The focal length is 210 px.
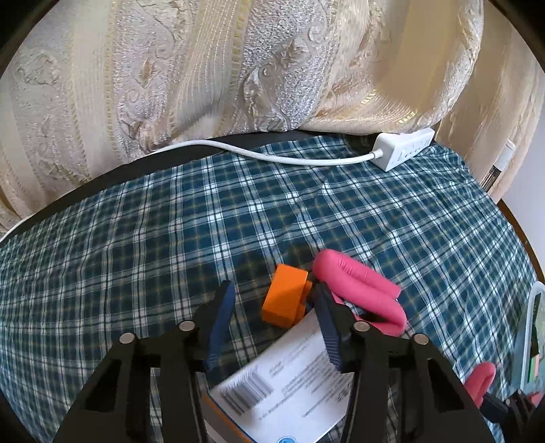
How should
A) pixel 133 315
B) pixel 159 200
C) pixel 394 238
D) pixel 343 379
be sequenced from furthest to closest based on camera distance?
pixel 159 200
pixel 394 238
pixel 133 315
pixel 343 379

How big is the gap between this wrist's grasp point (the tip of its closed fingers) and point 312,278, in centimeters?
3.6

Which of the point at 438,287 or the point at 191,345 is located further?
the point at 438,287

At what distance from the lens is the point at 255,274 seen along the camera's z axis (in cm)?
15.5

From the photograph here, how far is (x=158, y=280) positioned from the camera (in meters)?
0.147

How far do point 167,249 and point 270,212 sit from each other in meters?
0.098

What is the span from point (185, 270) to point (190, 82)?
0.622ft

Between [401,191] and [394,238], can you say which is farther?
[401,191]

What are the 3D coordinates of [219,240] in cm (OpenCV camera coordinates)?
(-4.5, 0.8, 17.2)

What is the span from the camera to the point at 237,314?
0.136 meters

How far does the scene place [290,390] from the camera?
0.091 meters

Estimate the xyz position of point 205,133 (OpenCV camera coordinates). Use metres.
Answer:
(-0.092, -0.132, 0.252)

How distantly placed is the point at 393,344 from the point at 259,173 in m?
0.204

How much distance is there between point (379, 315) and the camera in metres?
0.122

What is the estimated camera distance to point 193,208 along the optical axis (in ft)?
0.633

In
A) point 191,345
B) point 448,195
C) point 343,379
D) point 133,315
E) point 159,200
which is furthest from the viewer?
point 448,195

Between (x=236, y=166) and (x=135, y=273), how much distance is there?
0.158m

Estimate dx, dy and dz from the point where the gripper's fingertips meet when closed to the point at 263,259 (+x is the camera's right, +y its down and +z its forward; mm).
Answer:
(-8, -12, 32)

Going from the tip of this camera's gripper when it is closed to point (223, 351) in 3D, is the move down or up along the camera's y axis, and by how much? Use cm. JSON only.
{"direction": "down", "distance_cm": 4.5}

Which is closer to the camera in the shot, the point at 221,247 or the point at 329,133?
the point at 221,247

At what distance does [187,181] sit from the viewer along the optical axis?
21.5cm

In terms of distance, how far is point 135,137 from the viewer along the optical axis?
21.3 cm

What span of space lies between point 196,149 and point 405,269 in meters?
0.277

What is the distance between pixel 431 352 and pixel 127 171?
1.120 ft

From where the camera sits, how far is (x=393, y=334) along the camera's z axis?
111 mm

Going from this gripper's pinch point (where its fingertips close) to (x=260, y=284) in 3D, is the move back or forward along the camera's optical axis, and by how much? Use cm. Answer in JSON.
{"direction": "forward", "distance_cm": 2.0}

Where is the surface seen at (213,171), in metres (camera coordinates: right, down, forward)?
(-0.069, -0.068, 0.227)
